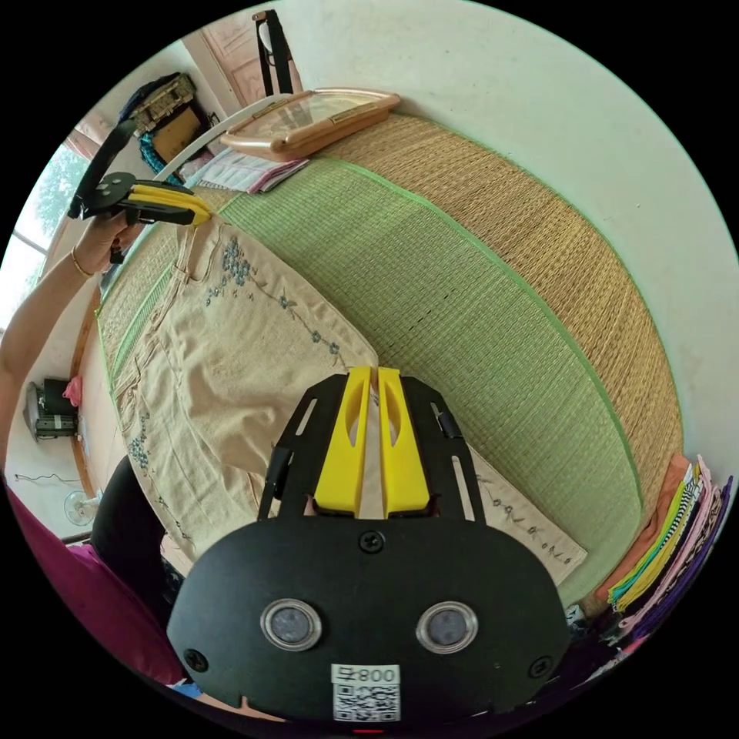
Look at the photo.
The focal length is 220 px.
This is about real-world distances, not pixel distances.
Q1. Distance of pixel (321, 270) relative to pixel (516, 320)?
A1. 23.4 cm

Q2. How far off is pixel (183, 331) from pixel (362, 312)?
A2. 26.4 cm

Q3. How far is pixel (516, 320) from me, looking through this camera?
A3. 20.9 cm

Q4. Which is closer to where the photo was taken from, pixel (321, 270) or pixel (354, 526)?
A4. pixel (354, 526)

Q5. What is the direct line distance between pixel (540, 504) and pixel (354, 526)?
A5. 27.4 cm

